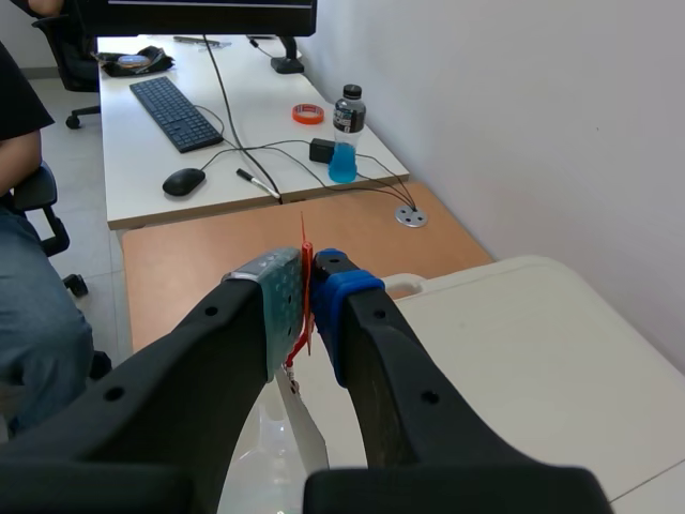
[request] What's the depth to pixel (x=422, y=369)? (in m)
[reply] 0.071 m.
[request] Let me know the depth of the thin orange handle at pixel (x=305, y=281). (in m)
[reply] 0.127 m.
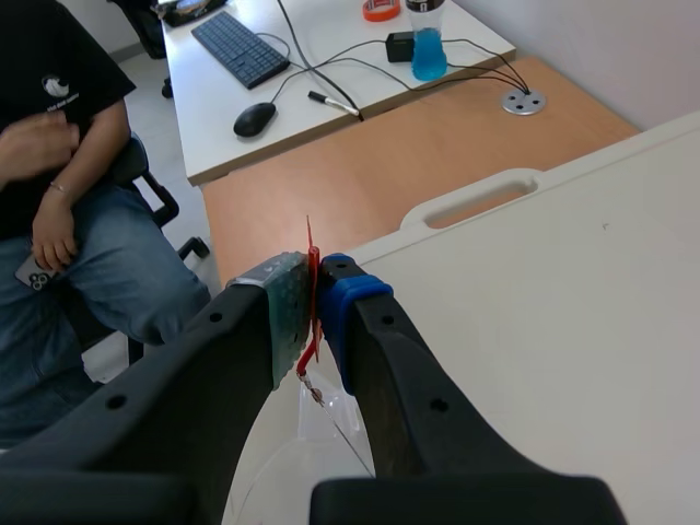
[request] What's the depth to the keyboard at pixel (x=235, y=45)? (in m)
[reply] 1.054 m.
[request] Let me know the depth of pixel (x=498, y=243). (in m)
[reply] 0.339 m.
